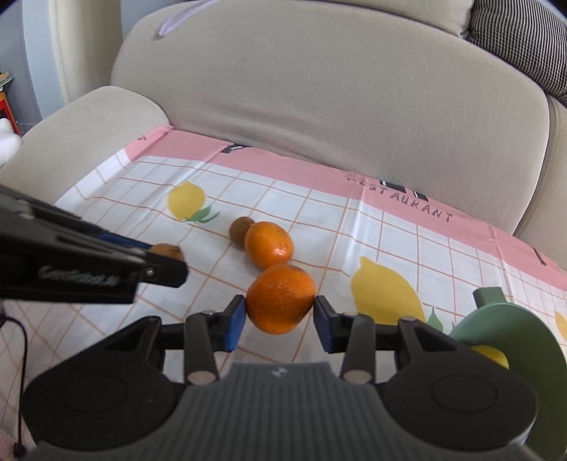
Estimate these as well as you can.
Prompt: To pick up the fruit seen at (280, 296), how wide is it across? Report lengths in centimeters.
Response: Roughly 3.3 cm

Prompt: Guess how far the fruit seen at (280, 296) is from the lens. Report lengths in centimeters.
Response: Roughly 13.3 cm

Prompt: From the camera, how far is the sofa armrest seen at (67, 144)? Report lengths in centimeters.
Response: Roughly 35.1 cm

